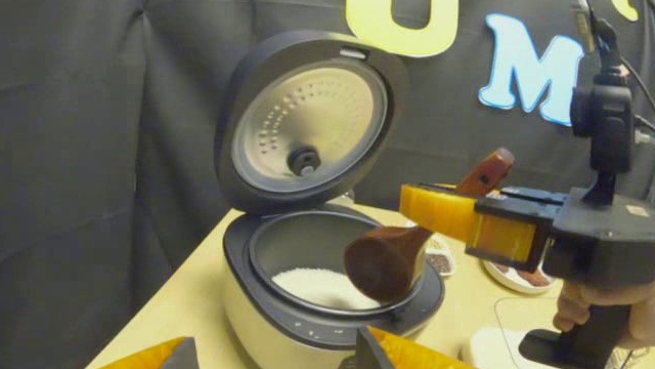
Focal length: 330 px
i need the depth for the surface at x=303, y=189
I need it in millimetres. The camera is 460mm from the surface at x=303, y=189.
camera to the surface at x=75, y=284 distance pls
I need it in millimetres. Depth: 655mm.
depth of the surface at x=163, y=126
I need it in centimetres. Around 80.5cm.
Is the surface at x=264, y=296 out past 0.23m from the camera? Yes
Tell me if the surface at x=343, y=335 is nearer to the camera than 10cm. No
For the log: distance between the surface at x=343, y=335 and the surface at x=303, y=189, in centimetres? roughly 24.2cm
